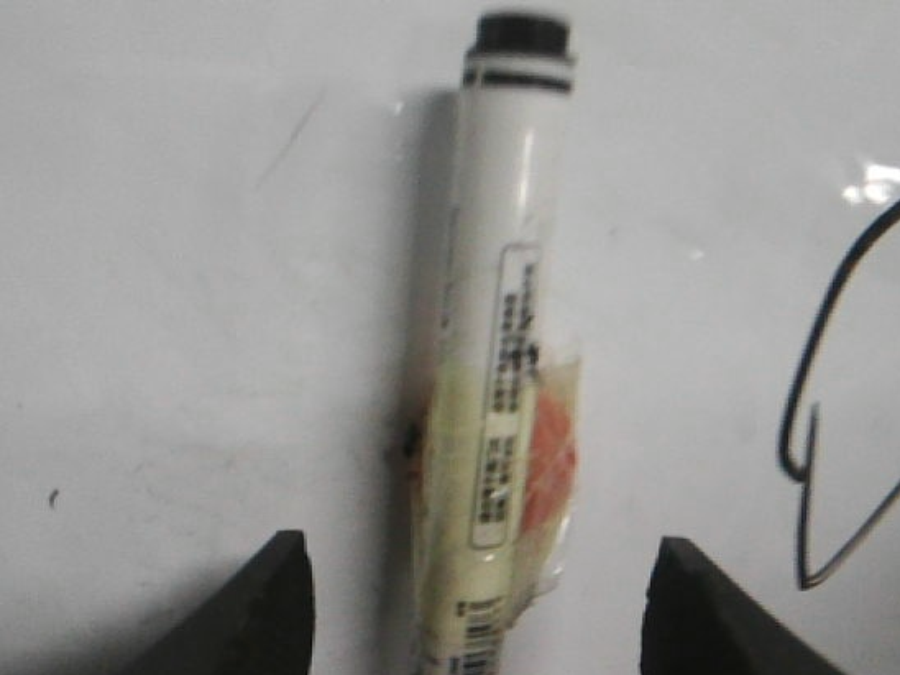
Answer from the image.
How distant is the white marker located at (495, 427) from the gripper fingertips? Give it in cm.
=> 2.4 cm
